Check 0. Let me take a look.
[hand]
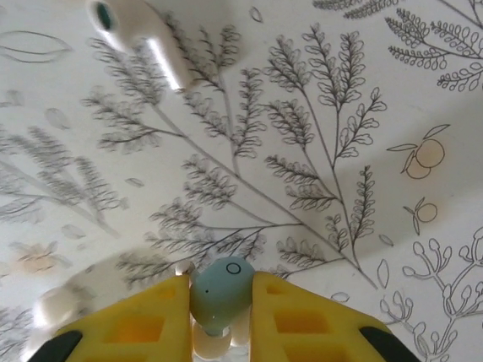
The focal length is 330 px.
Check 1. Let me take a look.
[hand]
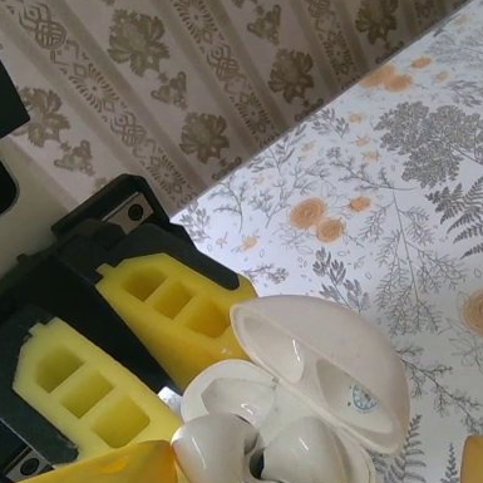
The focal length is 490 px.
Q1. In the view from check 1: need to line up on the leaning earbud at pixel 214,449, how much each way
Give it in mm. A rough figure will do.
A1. 19 millimetres to the left / 7 millimetres up

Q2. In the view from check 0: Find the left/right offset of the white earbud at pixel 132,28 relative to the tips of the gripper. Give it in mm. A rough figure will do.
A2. 21 millimetres to the left

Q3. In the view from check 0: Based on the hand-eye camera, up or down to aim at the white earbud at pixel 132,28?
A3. Up

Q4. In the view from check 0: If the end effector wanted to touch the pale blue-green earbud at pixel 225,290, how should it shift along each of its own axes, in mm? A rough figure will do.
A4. 2 millimetres to the right / 6 millimetres up / 6 millimetres back

